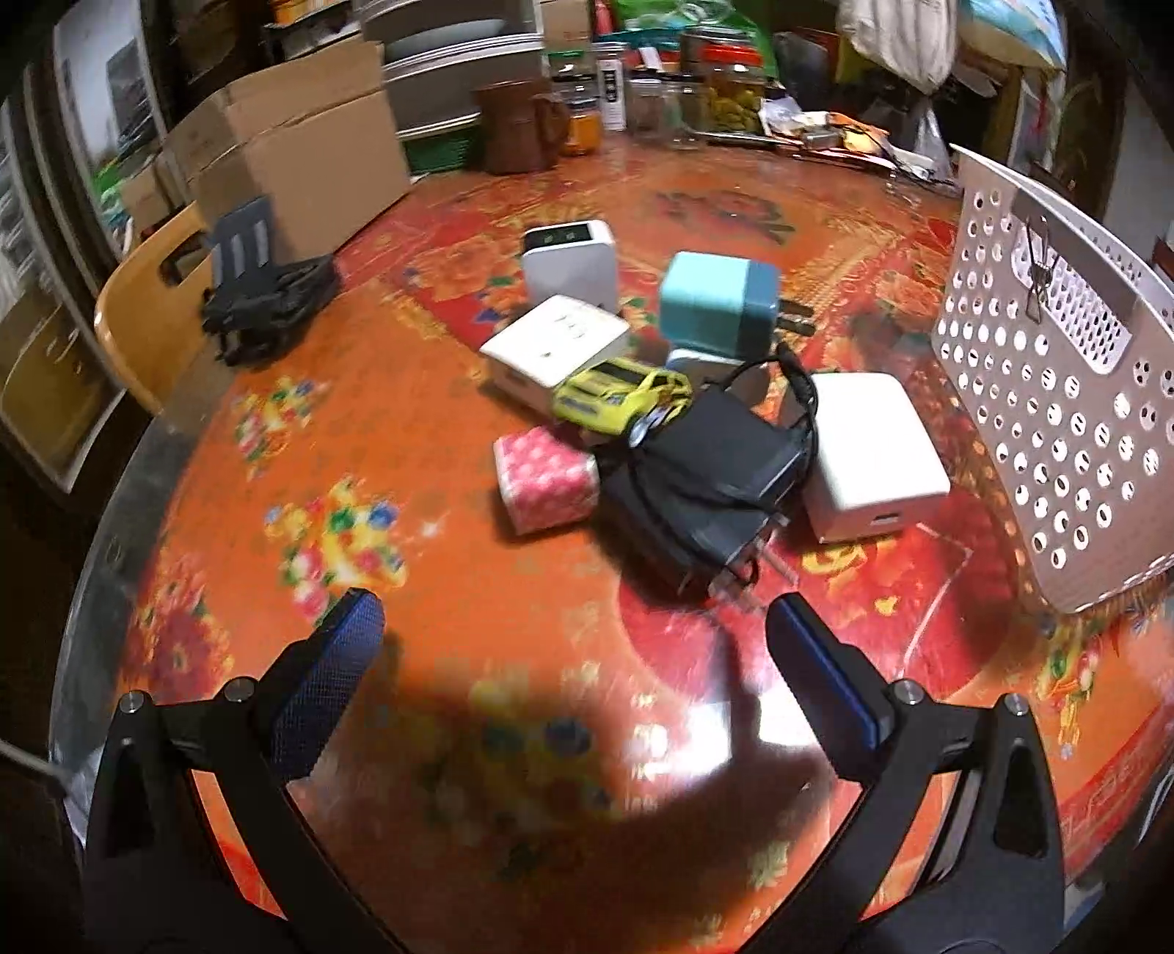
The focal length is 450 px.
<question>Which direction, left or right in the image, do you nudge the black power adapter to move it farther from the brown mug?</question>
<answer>right</answer>
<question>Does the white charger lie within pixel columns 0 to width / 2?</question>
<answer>no</answer>
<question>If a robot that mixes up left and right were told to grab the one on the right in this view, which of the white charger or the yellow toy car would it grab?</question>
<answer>the yellow toy car</answer>
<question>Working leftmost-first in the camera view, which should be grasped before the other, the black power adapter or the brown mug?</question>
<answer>the brown mug</answer>
